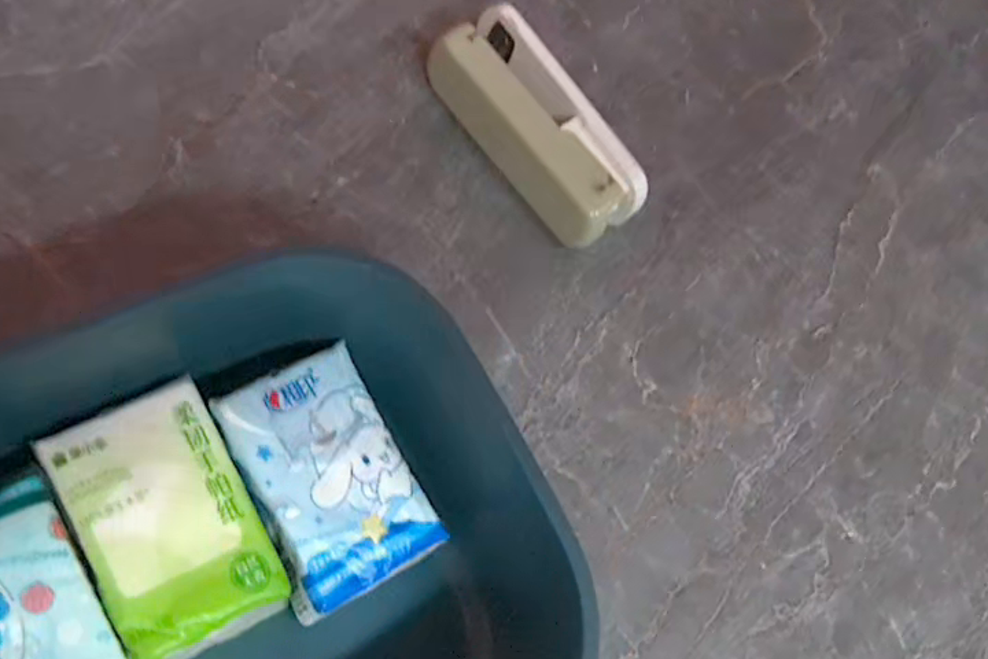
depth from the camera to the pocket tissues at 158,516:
27.9 centimetres.
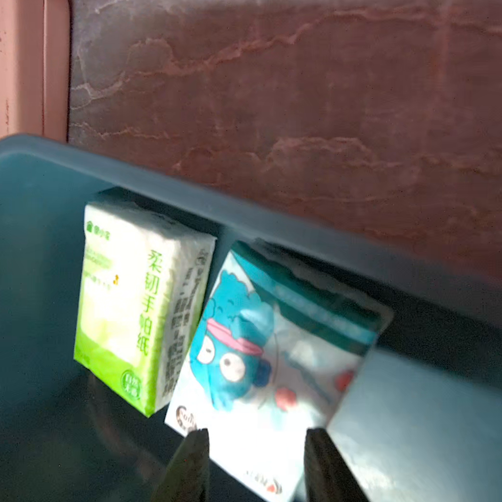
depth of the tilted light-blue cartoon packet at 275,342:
10.2 centimetres.
